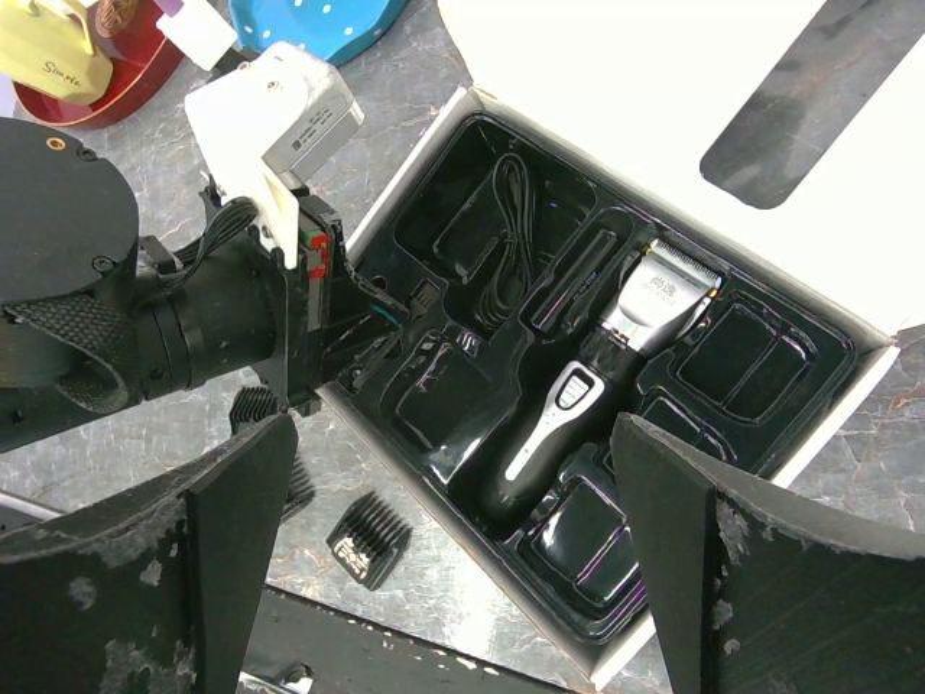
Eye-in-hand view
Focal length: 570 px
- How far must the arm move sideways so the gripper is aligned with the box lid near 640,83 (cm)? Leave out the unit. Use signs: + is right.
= 10.0
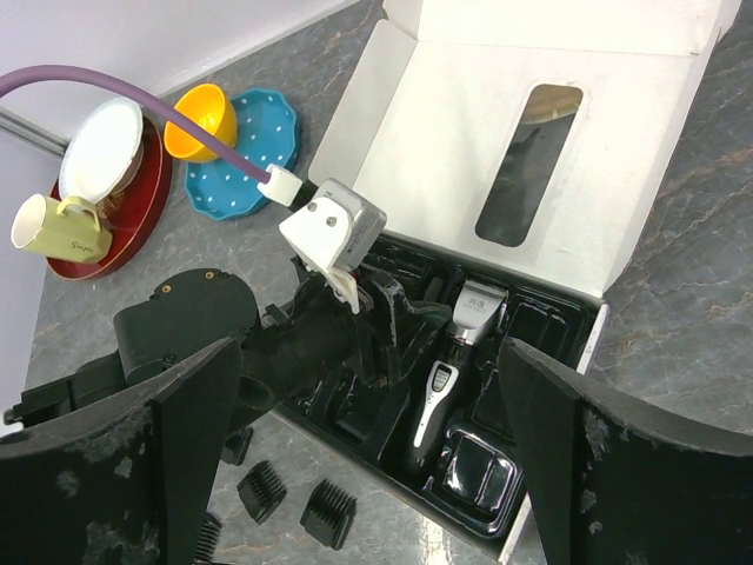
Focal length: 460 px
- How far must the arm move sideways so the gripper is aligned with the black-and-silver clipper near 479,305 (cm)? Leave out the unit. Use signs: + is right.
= 9.5
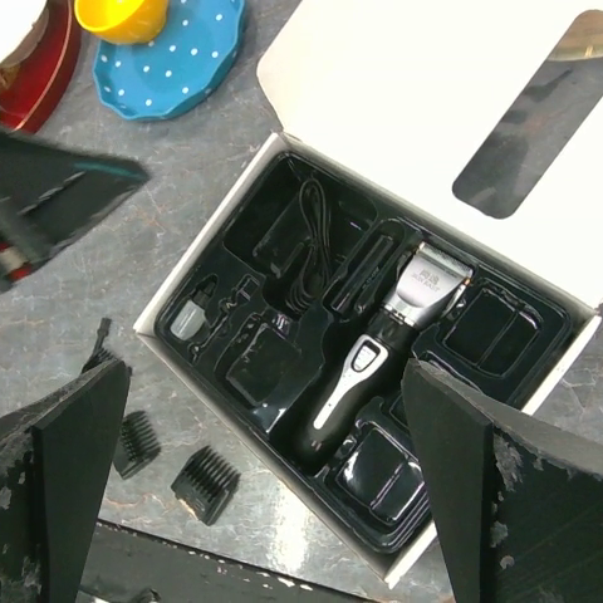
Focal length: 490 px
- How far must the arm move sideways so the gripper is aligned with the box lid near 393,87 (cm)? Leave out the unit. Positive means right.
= 9.7
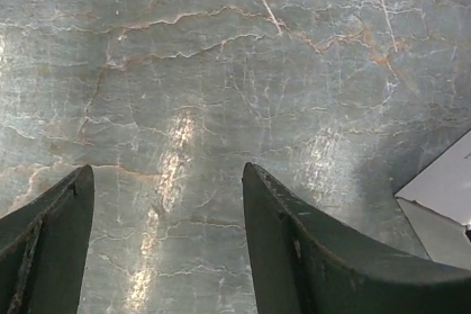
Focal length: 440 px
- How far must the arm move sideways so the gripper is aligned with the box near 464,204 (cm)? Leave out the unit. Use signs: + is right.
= 18.6
